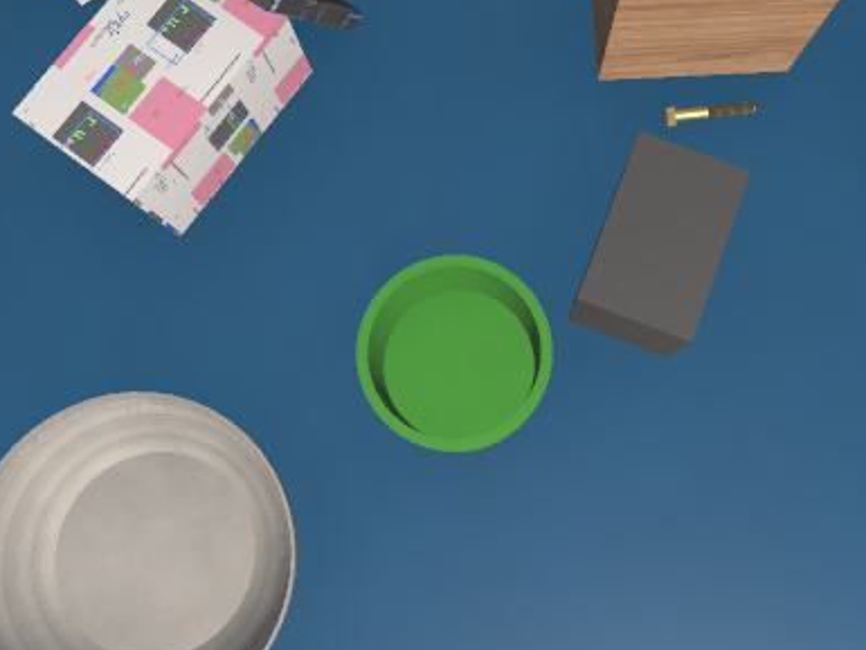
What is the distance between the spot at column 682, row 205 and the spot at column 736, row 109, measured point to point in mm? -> 78
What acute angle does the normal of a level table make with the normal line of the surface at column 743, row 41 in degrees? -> 90
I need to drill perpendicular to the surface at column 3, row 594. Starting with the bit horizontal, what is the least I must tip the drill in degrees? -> 33
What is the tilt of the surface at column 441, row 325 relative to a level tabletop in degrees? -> 0
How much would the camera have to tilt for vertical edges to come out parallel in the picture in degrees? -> 82
